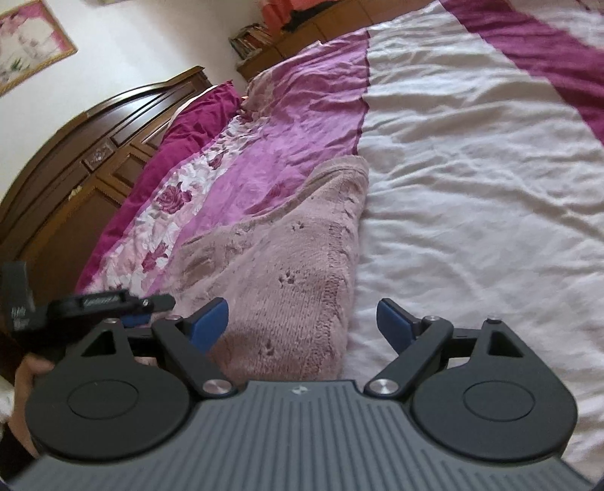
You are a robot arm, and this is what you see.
Say which is nearer to the lens: pixel [435, 355] or pixel [525, 301].

Pixel [435, 355]

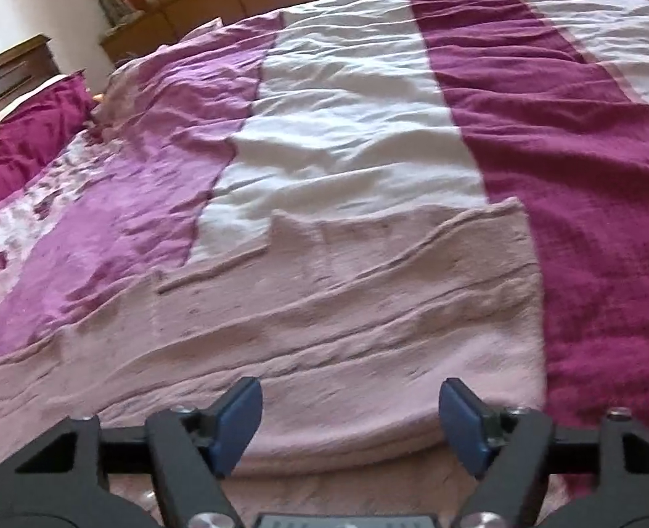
Say which is nearer to the lens: pixel [142, 309] or pixel [481, 45].

Pixel [142, 309]

